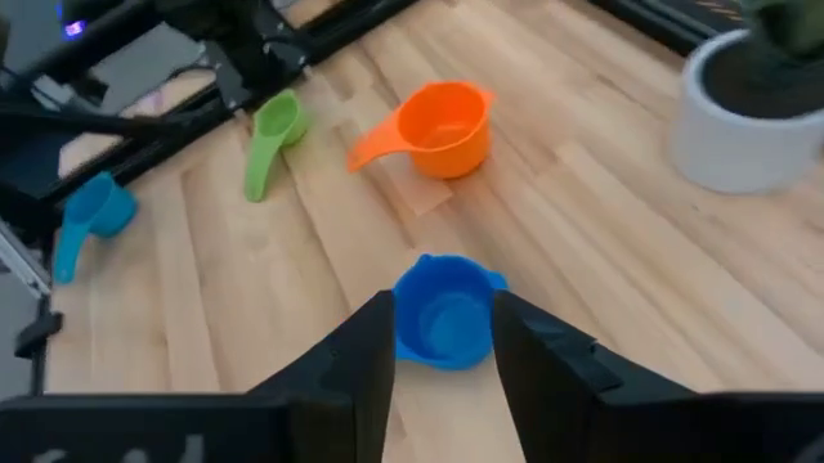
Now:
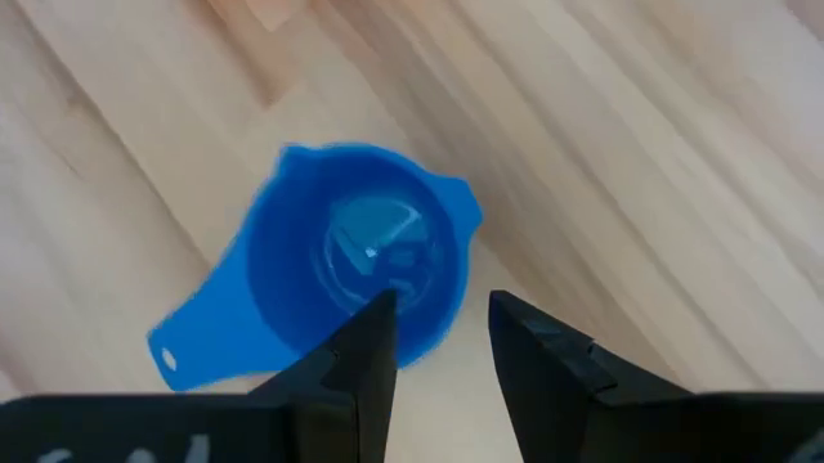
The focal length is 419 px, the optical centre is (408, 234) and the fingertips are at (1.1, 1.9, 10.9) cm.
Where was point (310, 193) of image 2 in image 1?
[428, 283]
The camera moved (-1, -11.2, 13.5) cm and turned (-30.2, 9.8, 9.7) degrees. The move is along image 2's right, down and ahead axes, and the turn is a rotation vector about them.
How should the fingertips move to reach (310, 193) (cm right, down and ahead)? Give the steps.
Same point in image 1: (428, 283)
Lens distortion: small
Without the rotation = (428, 283) rotated by (30.2, -9.8, -9.7) degrees = (342, 54)
Disparity in y = 54 − 193 = -139 px
Pixels from centre = 54 − 234 = -180 px
Depth = (focal length × move down − pixels from centre × move ahead) / disparity = (419 × (-11.2) − (-180) × 13.5) / (-139) = (-4692.8 − (-2430)) / (-139) = -2262.8 / (-139) = 16.3 cm
Right of the camera = (x − centre x) × depth / focal length = (310 − 408) × 16.3 / 419 = -3.8 cm
Down from the camera = (y − centre y) × depth / focal length = (193 − 234) × 16.3 / 419 = -1.6 cm
Offset = (right, down, depth) − fingertips = (-3.8, -1.6, 16.3) − (1.1, 1.9, 10.9) = (-4.9, -3.5, 5.4) cm
Is that point where the fingertips would close? no
